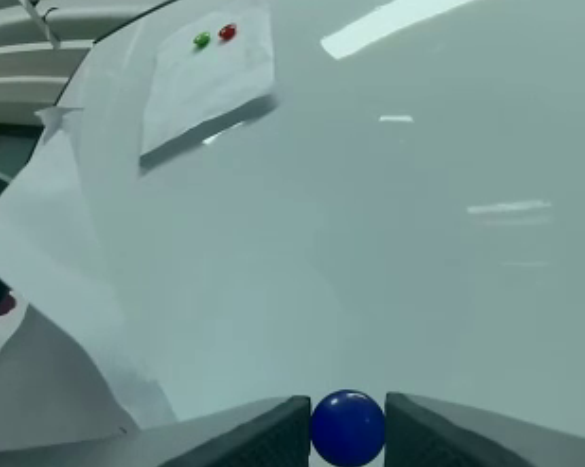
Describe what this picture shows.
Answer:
A gripper holds a round, shiny blue object in front of a glossy white surface, where a white sheet has a small green and a small red object on it.
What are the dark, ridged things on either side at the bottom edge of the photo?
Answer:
the gripper's fingers
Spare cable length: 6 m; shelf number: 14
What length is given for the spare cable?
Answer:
6 m
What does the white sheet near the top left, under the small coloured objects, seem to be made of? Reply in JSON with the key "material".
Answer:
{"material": "paper"}
How much distance lies between the surface at (277, 61) and the small blue magnet at (349, 428), point to point?
Answer:
36.8 centimeters.
